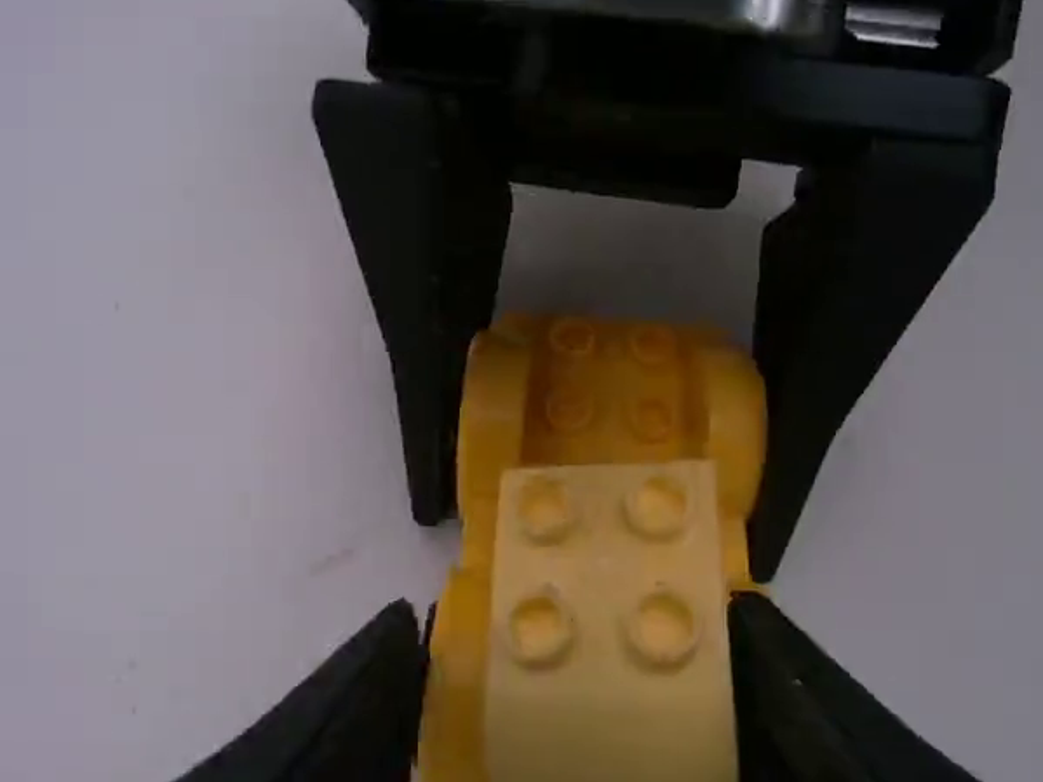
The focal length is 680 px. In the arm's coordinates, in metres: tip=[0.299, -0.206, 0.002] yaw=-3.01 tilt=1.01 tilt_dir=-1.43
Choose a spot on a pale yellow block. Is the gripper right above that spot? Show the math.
Pale yellow block: at (610, 662)
Spot straight below the gripper: (575, 633)
Offset right in the image ≈ 0.005 m
Offset up in the image ≈ -0.006 m
Image right, in the arm's axes = (cos(yaw), sin(yaw)) = (cos(-3.01), sin(-3.01)) = (-0.991, -0.131)
Image up, in the arm's axes = (-sin(yaw), cos(yaw)) = (0.131, -0.991)
Move = offset right * image right + offset up * image up = 0.005 * (-0.991, -0.131) + (-0.006) * (0.131, -0.991) = (-0.006, 0.005) m
Goal = tip + move = (0.299, -0.206) + (-0.006, 0.005) = (0.293, -0.201) m
Distance to move = sqrt((-0.006)^2 + 0.005^2) = 0.008 m
Lined up (within 0.02 m)? 0.008 < 0.02, so yes
